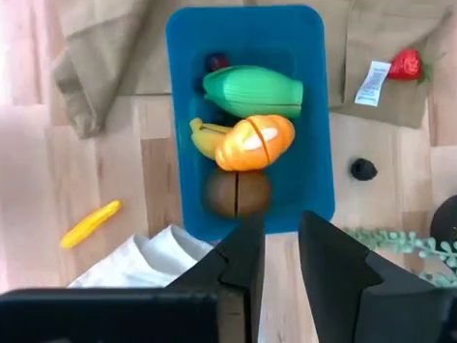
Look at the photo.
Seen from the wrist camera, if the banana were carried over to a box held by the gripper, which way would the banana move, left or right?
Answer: right
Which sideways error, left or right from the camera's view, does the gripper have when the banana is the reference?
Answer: right
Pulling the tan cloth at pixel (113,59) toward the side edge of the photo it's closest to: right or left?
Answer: left
